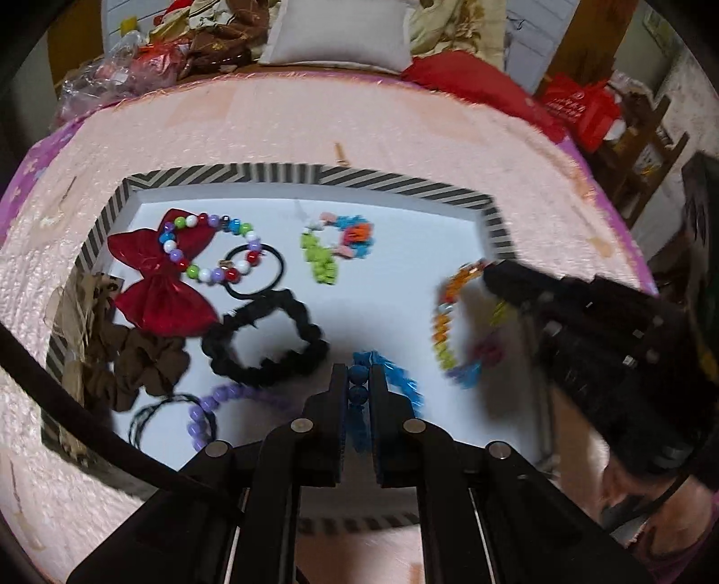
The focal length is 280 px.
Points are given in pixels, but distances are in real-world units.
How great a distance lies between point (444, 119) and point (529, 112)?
0.269 meters

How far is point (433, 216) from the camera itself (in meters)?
0.229

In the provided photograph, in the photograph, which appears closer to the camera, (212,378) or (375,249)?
(212,378)

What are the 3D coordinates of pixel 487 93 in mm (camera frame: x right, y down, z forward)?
(273, -445, 417)

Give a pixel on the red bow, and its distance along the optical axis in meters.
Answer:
[157,288], 0.135 meters

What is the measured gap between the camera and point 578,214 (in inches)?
12.57

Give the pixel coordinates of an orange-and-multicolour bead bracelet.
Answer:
(445, 324)

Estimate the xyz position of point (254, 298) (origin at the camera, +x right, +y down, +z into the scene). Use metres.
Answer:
(-0.068, -0.002, 0.168)

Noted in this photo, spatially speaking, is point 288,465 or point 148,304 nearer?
point 288,465

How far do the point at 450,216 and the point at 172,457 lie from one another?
28.1 cm

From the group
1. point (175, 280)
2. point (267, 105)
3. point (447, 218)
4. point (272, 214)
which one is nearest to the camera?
point (175, 280)

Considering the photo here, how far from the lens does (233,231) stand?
18.2 cm

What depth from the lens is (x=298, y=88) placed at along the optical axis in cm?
33.5

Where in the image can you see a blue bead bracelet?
(396, 382)

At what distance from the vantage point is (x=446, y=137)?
1.043 ft

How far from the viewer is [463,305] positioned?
19.4 cm

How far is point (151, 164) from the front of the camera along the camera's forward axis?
0.720 ft

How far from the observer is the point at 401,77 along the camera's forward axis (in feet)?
1.723

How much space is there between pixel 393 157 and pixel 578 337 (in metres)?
0.262

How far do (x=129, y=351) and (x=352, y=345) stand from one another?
13.8 cm
